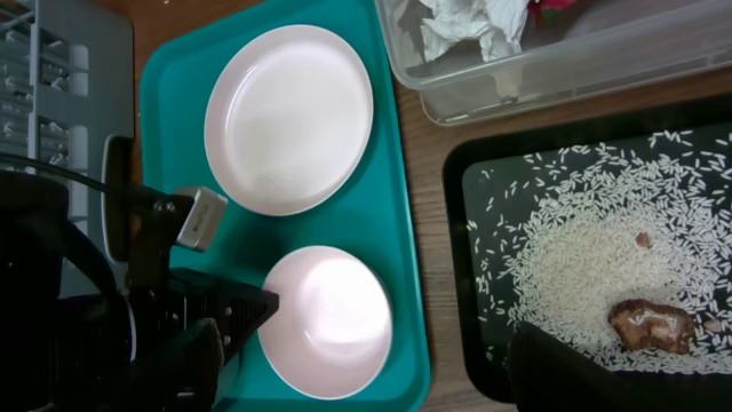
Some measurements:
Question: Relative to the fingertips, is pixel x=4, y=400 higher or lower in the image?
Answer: Lower.

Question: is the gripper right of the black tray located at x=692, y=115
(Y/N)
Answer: N.

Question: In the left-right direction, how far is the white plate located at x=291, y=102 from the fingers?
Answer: Left 2.9 inches.

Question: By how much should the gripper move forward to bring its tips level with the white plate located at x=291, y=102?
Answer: 12.2 inches.

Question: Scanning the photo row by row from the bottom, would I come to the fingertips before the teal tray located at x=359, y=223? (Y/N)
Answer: Y.

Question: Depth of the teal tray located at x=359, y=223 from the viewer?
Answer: 13.4 inches.

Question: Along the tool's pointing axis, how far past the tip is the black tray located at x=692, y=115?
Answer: 7.3 inches.

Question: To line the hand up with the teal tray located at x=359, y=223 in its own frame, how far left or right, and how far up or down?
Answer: Left 0.2 inches, down 3.4 inches.

